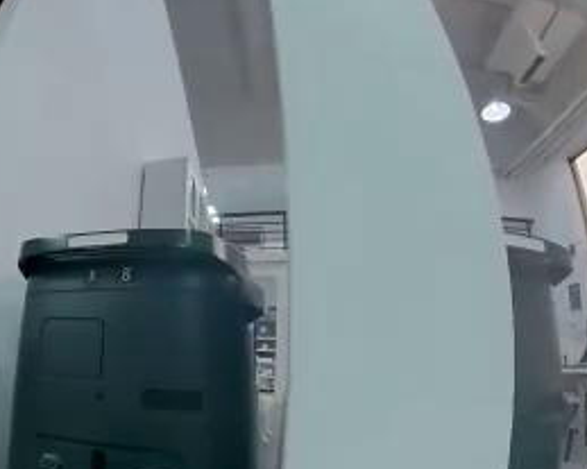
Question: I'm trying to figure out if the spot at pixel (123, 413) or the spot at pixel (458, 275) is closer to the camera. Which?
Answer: the spot at pixel (458, 275)

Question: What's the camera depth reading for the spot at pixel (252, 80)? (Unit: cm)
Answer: about 453.0 centimetres

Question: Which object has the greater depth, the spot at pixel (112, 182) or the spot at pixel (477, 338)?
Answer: the spot at pixel (112, 182)

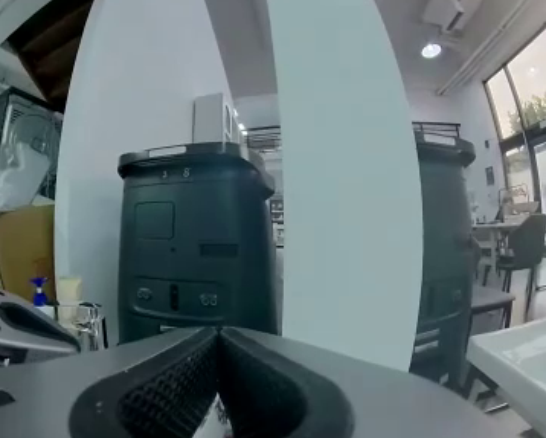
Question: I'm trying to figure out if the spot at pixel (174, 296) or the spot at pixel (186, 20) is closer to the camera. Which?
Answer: the spot at pixel (174, 296)

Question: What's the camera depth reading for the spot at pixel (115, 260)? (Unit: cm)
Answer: about 87.4 centimetres

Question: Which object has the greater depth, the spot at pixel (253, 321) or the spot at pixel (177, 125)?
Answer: the spot at pixel (177, 125)

